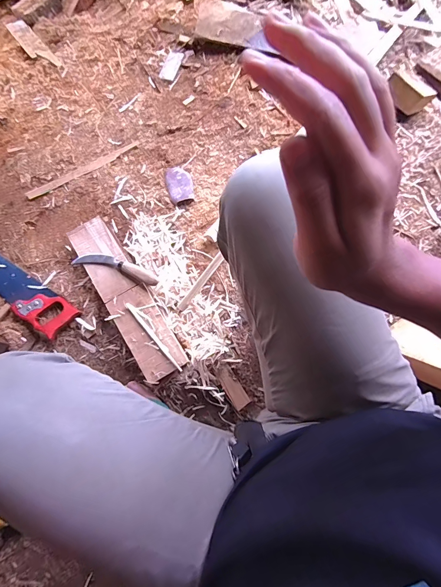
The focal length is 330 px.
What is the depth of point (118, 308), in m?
0.735
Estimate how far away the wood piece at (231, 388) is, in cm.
74.1
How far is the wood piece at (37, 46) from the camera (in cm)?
95.6
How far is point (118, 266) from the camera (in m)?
0.742
